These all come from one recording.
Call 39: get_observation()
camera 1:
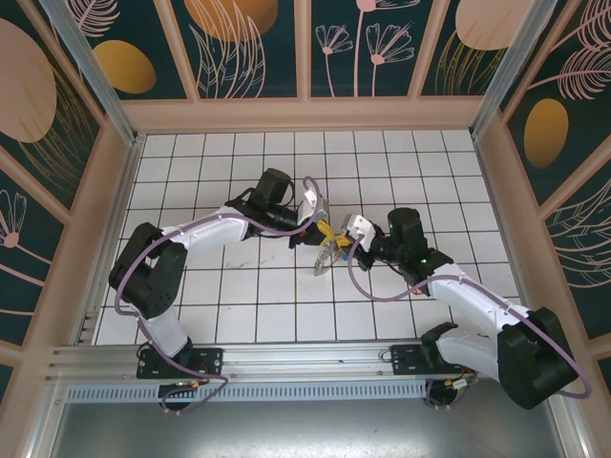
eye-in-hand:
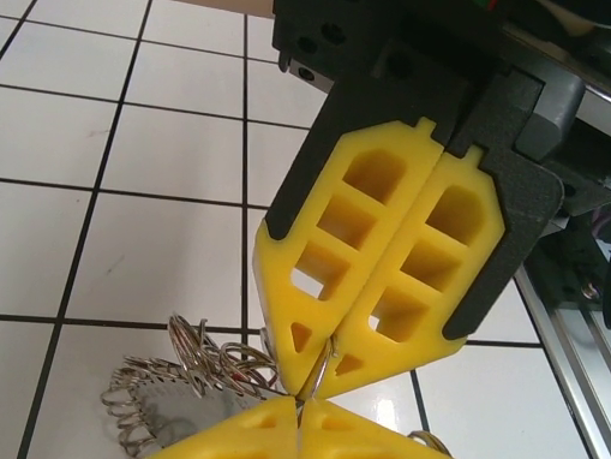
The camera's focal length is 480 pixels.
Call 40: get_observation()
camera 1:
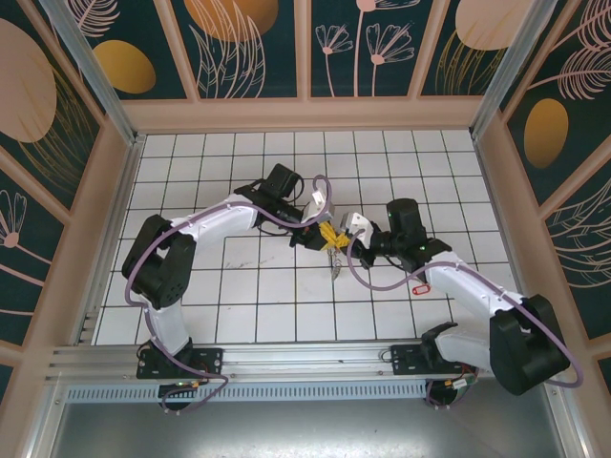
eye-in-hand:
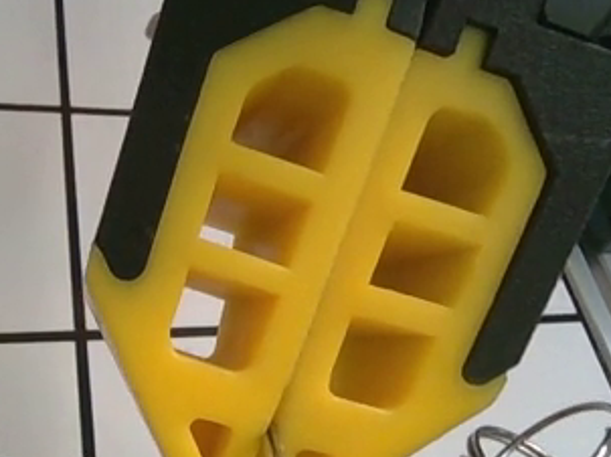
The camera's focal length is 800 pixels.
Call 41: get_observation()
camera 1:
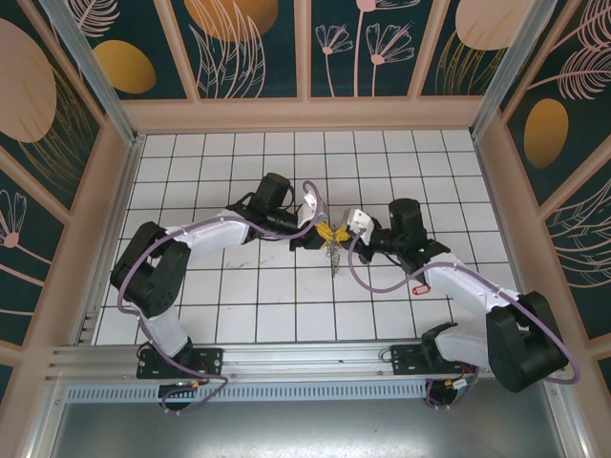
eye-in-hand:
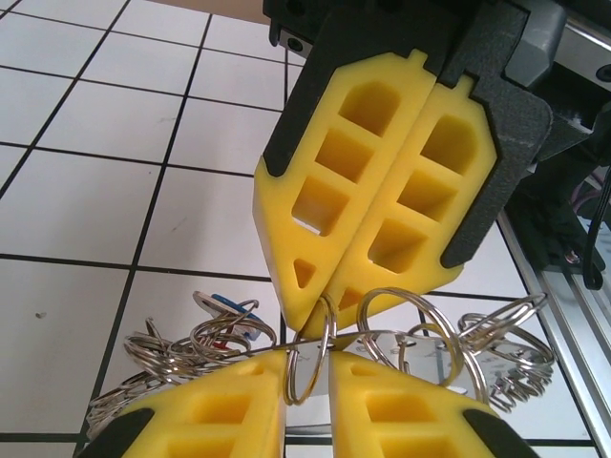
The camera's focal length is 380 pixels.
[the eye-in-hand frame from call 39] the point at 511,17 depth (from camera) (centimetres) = 10
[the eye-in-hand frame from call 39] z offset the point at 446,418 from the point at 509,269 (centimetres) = 16
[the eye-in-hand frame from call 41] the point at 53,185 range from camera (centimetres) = 27
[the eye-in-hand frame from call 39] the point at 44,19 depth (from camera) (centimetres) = 43
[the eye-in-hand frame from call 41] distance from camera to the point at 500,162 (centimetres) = 8
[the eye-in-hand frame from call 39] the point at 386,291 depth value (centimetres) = 10
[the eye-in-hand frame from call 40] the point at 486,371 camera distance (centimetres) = 10
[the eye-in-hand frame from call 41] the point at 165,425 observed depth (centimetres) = 6
